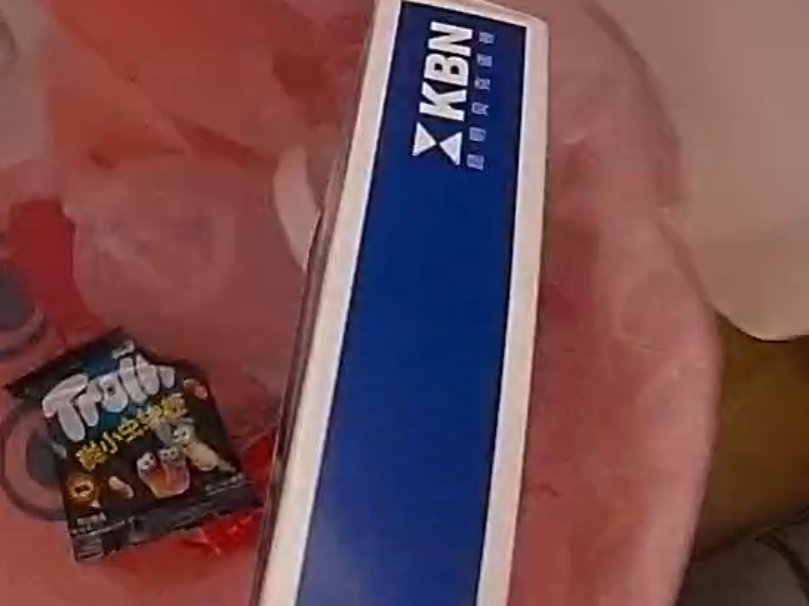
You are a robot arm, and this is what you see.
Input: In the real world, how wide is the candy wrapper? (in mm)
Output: 68
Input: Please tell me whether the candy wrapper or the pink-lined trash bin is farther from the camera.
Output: candy wrapper
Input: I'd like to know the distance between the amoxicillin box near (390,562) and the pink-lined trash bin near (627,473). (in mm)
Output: 132
